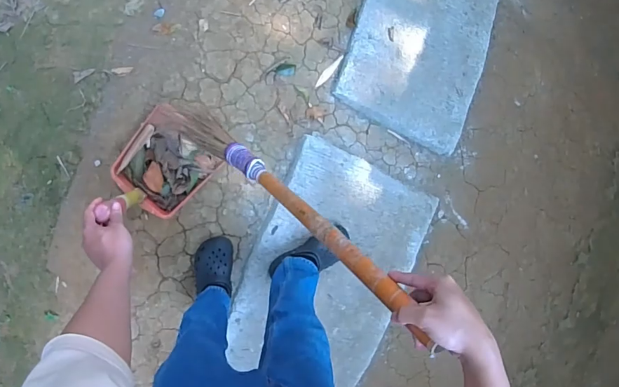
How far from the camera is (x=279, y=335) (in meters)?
0.864

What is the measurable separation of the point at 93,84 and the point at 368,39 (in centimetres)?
90.6

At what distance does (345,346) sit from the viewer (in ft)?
4.651

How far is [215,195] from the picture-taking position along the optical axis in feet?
4.290

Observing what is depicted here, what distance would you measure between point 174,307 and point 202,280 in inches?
6.24

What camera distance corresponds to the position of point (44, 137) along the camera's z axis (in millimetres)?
1128

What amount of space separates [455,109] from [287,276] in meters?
0.836

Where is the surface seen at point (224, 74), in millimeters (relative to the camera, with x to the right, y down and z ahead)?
(-260, -371, 1295)

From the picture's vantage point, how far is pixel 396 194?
1.434 meters

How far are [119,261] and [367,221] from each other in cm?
97.8

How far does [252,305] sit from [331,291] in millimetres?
261

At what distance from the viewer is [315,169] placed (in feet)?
4.427

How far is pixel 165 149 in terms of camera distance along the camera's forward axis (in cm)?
121.2

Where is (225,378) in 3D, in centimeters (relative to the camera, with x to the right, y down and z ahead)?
(-11.7, 27.5, 59.0)

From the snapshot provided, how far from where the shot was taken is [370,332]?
1.456 metres

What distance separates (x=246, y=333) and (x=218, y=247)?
30.1cm

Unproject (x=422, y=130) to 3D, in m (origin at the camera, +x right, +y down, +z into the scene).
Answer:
(0.393, -0.213, 1.451)

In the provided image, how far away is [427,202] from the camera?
1.474 meters
